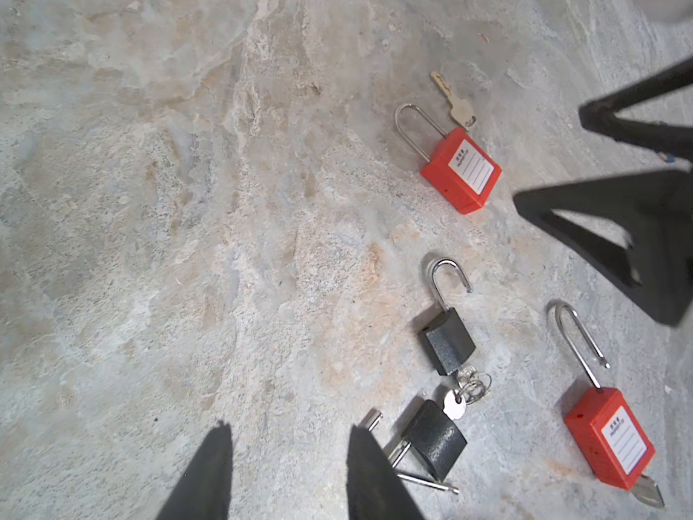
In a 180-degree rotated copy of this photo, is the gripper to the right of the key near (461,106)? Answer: yes
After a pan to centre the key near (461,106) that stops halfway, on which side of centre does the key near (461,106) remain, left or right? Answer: right
